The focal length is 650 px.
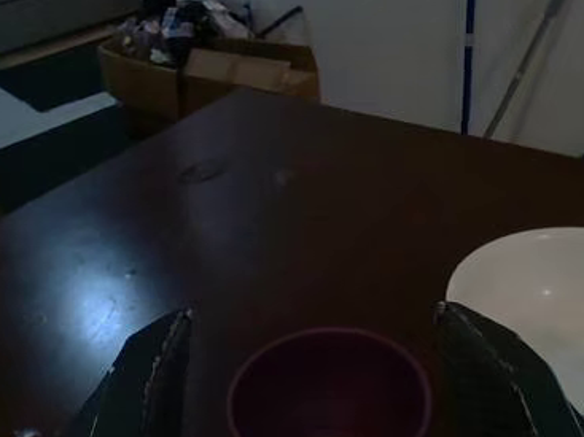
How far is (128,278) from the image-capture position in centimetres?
51.3

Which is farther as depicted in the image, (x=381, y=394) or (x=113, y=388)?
(x=381, y=394)

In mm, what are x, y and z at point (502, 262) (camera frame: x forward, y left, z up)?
(409, -129, -27)

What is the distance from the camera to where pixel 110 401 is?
0.261ft

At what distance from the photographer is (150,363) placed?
8.6 cm

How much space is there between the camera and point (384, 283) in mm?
473

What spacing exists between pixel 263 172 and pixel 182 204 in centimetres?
9.0

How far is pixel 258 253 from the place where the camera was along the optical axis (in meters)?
0.527

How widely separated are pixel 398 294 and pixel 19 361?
266mm

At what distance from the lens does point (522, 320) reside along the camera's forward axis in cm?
39.9

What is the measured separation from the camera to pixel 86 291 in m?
0.503

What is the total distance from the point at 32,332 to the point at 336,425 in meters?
0.248

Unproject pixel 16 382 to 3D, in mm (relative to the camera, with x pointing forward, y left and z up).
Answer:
(421, 182, -108)

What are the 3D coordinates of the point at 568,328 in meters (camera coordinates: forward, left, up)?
(0.398, -0.165, -0.066)

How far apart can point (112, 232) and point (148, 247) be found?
0.048 m

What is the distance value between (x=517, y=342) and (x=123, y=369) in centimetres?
5.4

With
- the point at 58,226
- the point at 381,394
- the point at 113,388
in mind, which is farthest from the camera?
the point at 58,226

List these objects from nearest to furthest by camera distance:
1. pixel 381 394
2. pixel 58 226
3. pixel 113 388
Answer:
1. pixel 113 388
2. pixel 381 394
3. pixel 58 226

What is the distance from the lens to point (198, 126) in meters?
0.766

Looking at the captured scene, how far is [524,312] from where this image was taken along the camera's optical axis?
401mm

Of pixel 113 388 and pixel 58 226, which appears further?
pixel 58 226
